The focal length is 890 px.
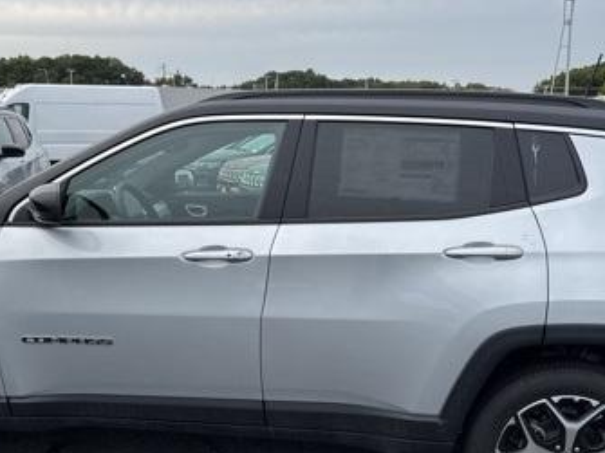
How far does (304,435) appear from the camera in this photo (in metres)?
3.71

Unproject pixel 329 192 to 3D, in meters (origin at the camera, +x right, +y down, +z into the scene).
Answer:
(0.11, -0.14, 3.70)

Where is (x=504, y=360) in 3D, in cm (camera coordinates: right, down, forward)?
(82, 55, 362)

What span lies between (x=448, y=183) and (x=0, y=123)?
7.57 meters

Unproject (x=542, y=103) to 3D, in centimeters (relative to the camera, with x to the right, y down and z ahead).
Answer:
(103, -52, 391)

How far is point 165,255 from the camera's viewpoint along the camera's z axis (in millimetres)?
3657

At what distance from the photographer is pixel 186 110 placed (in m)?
3.89

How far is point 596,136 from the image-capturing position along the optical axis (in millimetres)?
3630

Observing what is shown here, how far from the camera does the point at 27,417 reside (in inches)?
152

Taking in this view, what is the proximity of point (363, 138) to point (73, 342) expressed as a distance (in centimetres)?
151

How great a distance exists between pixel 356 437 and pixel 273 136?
132cm

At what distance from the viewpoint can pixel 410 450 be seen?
3625mm

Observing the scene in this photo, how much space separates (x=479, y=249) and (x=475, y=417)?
0.71m

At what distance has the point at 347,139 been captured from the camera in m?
3.76

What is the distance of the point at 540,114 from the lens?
146 inches

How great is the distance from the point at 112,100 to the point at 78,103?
74 cm

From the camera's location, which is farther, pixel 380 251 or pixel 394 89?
pixel 394 89

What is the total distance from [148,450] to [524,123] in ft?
7.99

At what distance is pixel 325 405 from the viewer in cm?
366
